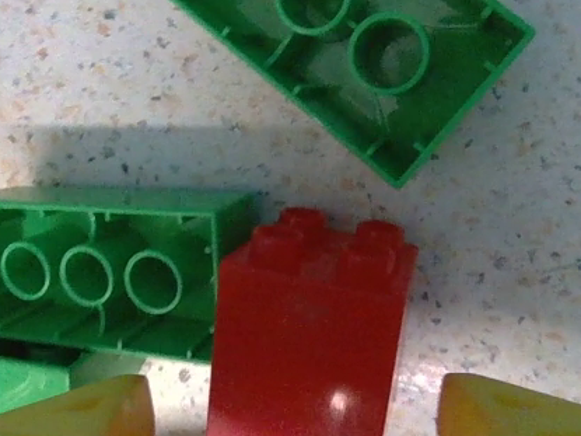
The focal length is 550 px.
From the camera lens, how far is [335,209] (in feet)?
0.387

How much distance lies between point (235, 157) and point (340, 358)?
0.053 metres

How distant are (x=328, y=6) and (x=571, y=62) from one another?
4.6 cm

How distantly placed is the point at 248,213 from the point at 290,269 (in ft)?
0.103

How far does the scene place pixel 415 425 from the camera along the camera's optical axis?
0.124 m

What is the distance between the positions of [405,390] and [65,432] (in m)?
0.076

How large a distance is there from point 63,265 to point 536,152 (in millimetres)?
98

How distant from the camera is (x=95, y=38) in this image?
0.411 ft

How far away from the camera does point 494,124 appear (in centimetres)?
10.5

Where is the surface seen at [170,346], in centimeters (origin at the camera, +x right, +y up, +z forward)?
(-2.5, -2.7, 11.6)

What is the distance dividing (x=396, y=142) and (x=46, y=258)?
0.253ft

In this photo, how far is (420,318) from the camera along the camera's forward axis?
0.386ft

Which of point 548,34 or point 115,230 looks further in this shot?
point 115,230

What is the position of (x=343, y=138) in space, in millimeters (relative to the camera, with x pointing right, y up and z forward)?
(9, 14, 97)

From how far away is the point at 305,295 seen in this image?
0.089m

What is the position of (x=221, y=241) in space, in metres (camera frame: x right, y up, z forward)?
(-0.014, -0.005, 0.109)

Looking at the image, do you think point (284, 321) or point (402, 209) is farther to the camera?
point (402, 209)

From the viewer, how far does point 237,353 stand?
3.75 inches

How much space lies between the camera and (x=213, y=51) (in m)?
0.118

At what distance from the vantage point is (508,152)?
0.105 metres

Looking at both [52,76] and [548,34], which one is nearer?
[548,34]
